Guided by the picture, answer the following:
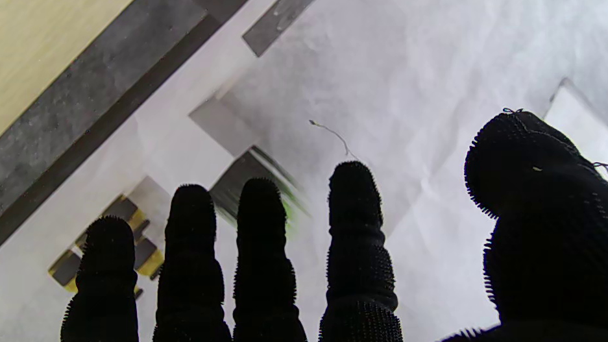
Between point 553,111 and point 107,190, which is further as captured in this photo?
point 553,111

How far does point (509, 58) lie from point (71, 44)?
1.902 feet

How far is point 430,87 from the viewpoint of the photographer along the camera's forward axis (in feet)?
1.63

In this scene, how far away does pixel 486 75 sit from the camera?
20.68 inches

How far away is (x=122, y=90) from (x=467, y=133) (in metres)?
0.45

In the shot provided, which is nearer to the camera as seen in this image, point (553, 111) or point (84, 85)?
point (84, 85)

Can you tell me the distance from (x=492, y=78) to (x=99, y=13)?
51.9 centimetres

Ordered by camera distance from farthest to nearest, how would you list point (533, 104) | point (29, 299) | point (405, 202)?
1. point (533, 104)
2. point (405, 202)
3. point (29, 299)

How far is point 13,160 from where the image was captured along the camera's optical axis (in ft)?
1.19

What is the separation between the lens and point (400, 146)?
0.48 metres

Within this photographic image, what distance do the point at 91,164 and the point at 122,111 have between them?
6.9cm

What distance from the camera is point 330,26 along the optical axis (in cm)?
46.2

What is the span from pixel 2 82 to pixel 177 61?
6.80 inches

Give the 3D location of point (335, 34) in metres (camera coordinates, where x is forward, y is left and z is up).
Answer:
(0.463, -0.041, 0.179)

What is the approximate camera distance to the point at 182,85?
0.41 meters

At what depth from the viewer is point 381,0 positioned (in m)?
0.48

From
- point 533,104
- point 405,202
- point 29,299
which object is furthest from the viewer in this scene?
point 533,104

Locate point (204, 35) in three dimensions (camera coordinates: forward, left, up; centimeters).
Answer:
(41.8, 12.2, 16.5)

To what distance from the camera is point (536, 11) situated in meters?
0.56

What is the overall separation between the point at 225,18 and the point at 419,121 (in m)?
0.29

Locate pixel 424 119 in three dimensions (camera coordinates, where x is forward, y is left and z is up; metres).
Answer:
(0.492, -0.162, 0.070)

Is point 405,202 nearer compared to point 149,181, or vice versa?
point 149,181

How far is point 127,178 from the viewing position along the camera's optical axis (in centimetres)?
39.0
